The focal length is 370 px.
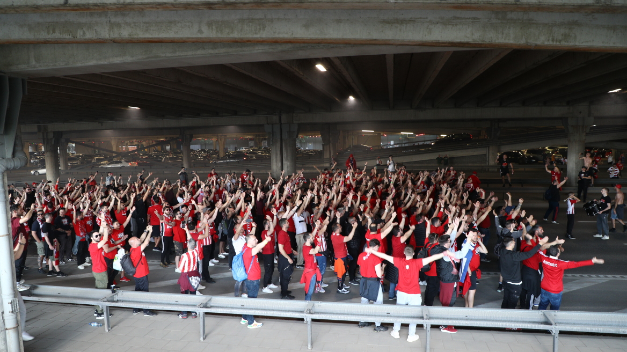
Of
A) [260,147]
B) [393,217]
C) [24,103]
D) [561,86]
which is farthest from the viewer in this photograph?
[260,147]

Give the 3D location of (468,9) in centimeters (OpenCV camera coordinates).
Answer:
(202, -217, 477)

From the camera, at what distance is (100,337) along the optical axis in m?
5.82

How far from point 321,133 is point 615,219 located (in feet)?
88.5

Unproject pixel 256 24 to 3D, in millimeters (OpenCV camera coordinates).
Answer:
(-826, -2204, 5344)

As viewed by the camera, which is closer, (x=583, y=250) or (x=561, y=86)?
(x=583, y=250)

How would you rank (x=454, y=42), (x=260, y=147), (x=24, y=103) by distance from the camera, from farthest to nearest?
(x=260, y=147)
(x=24, y=103)
(x=454, y=42)

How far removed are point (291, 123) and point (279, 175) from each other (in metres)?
4.16

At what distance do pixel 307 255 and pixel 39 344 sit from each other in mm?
4408

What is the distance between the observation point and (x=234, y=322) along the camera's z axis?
631 centimetres

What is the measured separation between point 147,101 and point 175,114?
277 inches

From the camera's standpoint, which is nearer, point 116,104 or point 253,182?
point 253,182

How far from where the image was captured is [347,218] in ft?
29.4

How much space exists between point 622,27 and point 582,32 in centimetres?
47

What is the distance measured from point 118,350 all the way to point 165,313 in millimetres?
1253

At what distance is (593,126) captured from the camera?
35531mm

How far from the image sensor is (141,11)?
531 cm

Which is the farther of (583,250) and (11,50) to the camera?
(583,250)

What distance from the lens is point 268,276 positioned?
7754mm

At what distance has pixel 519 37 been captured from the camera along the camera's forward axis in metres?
5.16

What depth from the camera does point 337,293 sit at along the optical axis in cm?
771

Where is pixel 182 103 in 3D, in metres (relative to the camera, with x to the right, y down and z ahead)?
(-6.80, -3.78, 19.06)

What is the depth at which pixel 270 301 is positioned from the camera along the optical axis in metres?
5.57
